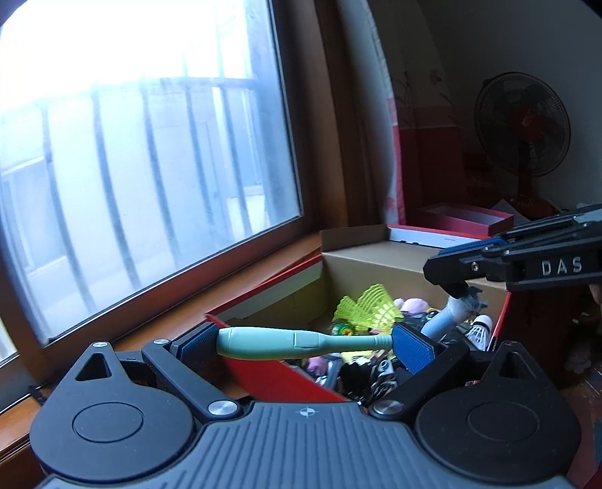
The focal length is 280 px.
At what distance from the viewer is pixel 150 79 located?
1.524 feet

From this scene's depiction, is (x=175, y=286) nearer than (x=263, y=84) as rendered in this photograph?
Yes

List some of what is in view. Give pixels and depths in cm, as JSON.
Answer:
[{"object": "standing fan", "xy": [520, 123], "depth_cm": 78.7}, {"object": "hanging curtain", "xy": [391, 151], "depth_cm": 66.2}]

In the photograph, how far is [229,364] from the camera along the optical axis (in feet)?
1.220

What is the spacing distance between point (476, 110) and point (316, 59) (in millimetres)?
747

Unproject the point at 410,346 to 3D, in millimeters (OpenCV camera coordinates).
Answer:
(48, 41, 120)

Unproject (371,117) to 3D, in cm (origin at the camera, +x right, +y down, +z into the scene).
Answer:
(16.9, -36.9, 66.6)

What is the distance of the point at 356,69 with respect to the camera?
623 mm

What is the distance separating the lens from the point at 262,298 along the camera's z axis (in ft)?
1.408

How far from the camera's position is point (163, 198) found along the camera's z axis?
559 mm

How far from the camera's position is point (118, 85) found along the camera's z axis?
1.343 feet

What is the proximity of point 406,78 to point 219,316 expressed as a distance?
0.848 meters

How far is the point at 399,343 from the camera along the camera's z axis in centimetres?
13.3

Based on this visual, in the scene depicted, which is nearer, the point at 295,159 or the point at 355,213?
the point at 295,159

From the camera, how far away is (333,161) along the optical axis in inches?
26.90

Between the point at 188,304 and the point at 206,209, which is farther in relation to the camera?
the point at 206,209

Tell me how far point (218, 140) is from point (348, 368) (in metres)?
0.629

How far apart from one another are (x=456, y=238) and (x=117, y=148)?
0.741 meters
